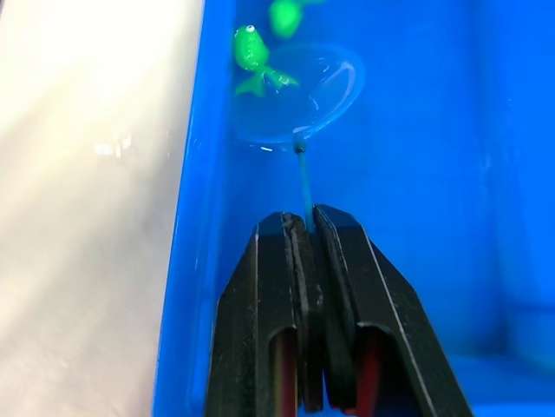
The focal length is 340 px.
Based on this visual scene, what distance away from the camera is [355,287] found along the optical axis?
2.37 inches

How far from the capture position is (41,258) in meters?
0.165

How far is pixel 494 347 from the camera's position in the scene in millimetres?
173

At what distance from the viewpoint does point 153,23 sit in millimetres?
209

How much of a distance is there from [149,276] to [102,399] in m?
0.057

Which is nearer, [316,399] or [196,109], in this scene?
[316,399]

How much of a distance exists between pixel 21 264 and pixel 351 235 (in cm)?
16.8

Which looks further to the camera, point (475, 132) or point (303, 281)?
point (475, 132)

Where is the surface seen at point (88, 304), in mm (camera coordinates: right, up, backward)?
(-93, -47, -164)

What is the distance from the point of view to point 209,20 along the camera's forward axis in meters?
0.143

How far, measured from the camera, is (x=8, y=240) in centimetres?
16.4

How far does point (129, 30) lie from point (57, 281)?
151 millimetres

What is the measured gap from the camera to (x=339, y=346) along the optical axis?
0.060 metres

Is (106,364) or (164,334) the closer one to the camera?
(164,334)

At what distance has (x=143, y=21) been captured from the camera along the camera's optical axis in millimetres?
209

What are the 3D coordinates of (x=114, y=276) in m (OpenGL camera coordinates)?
(-0.082, -0.035, -0.169)

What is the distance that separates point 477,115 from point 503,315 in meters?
0.114

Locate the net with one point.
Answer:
(298,103)
